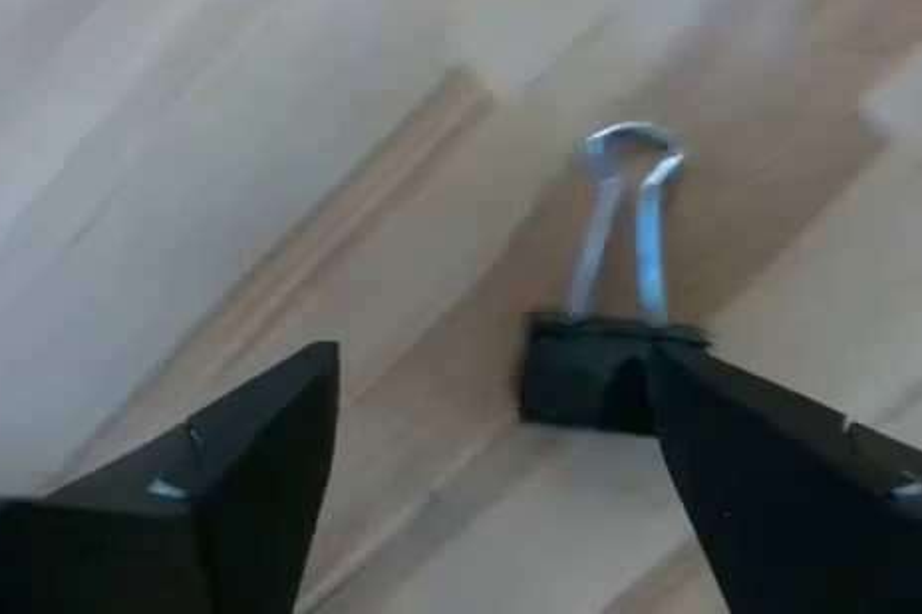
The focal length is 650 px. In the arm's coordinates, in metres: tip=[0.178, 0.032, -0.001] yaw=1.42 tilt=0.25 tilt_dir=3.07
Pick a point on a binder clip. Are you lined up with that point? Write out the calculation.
Binder clip: pixel (605, 340)
Spot straight below the gripper: (502, 348)
Offset right in the image ≈ 0.020 m
Offset up in the image ≈ 0.002 m
Image right, in the arm's axes = (cos(yaw), sin(yaw)) = (cos(1.42), sin(1.42)) = (0.150, 0.989)
Image up, in the arm's axes = (-sin(yaw), cos(yaw)) = (-0.989, 0.150)
Move = offset right × image right + offset up × image up = 0.020 × (0.150, 0.989) + 0.002 × (-0.989, 0.150) = (0.001, 0.020) m
New position = tip + move = (0.178, 0.032) + (0.001, 0.020) = (0.179, 0.052) m
Distance to move = √(0.001² + 0.020²) = 0.02002 m
Lined up (within 0.02 m)? 0.02002 ≥ 0.02, so no
